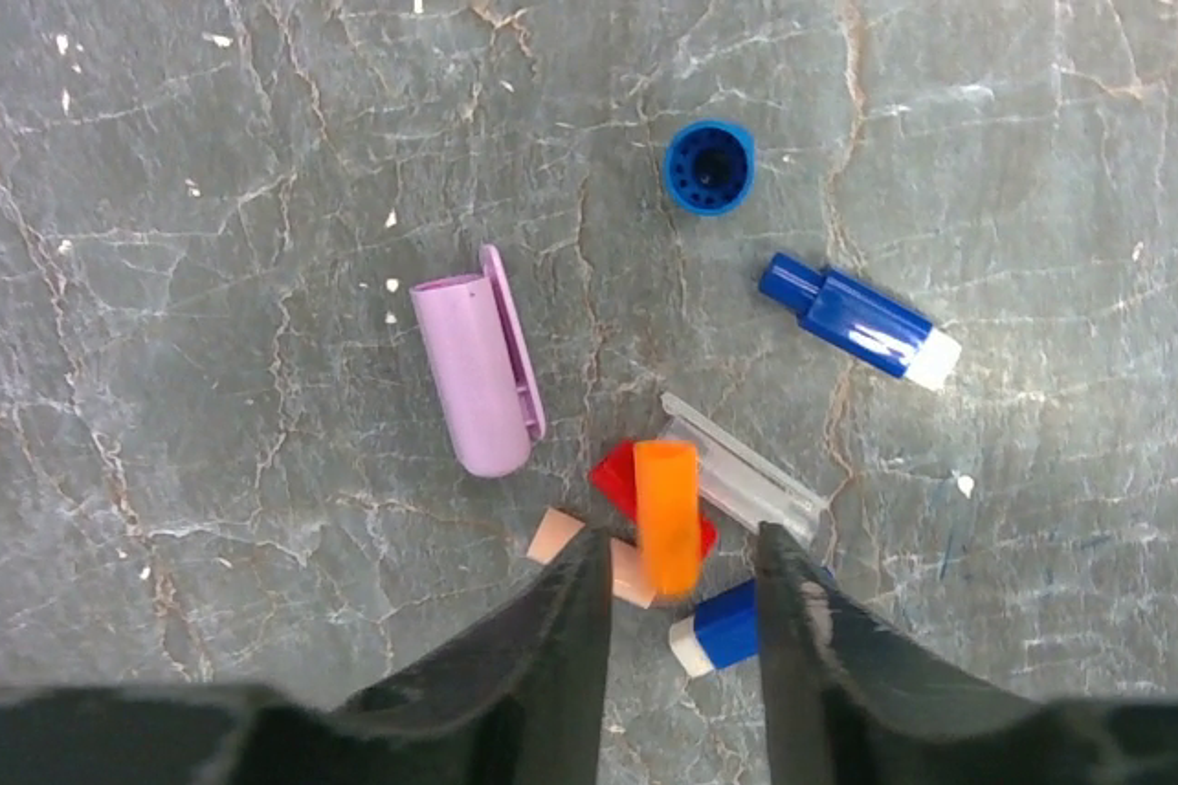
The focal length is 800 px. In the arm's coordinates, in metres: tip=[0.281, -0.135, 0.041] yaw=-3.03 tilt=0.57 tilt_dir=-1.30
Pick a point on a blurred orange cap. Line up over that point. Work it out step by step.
Blurred orange cap: at (665, 518)
Going straight down, the gripper lands at: (686, 528)
Offset right in the image ≈ -0.004 m
Offset up in the image ≈ 0.001 m
Image right, in the arm's axes = (cos(yaw), sin(yaw)) = (cos(-3.03), sin(-3.03)) = (-0.994, -0.111)
Image up, in the arm's axes = (-sin(yaw), cos(yaw)) = (0.111, -0.994)
Move = offset right × image right + offset up × image up = -0.004 × (-0.994, -0.111) + 0.001 × (0.111, -0.994) = (0.004, -0.001) m
New position = tip + move = (0.281, -0.135) + (0.004, -0.001) = (0.285, -0.136) m
Distance to move = √(0.004² + (-0.001)²) = 0.004 m
Lined up to begin with (within 0.02 m)? 0.004 < 0.02, so yes
